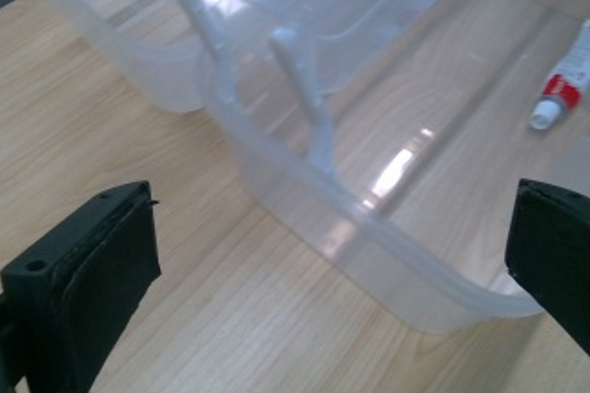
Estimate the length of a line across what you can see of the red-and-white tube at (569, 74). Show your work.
Physical size: about 2.7 cm
Edges: (557, 65), (587, 88)
Apparent size = sqrt((587 - 557)^2 + (88 - 65)^2) = 38 px
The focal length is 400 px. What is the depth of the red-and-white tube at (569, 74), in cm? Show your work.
Distance = focal length * physical size / apparent size = 400 * 2.7 / 38 = 28.4 cm
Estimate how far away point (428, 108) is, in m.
0.297
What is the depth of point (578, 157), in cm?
27.0
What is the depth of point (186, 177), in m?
0.278
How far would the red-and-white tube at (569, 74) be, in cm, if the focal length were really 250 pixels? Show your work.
Distance = focal length * physical size / apparent size = 250 * 2.7 / 38 = 17.8 cm
